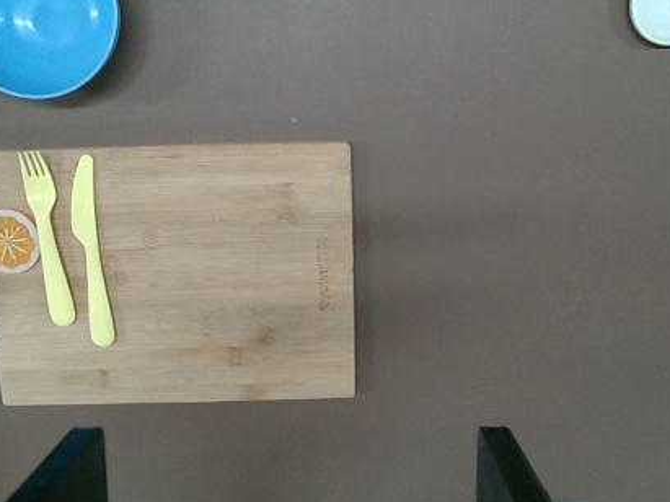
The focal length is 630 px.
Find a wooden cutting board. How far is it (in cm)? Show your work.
Location: (227, 237)
Edges: (170, 147), (175, 402)
Apparent size = sqrt((175 - 170)**2 + (402 - 147)**2) = 255 px
Physical size ~ 23.7 cm
Distance = focal length * physical size / apparent size = 630 * 23.7 / 255 = 58.6 cm
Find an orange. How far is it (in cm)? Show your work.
Location: (7, 235)
Edges: (7, 209), (7, 273)
Apparent size = 273 - 209 = 64 px
Physical size ~ 5.7 cm
Distance = focal length * physical size / apparent size = 630 * 5.7 / 64 = 56.1 cm
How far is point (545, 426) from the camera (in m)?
0.610
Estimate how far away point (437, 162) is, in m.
0.564
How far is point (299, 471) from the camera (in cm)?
61.4
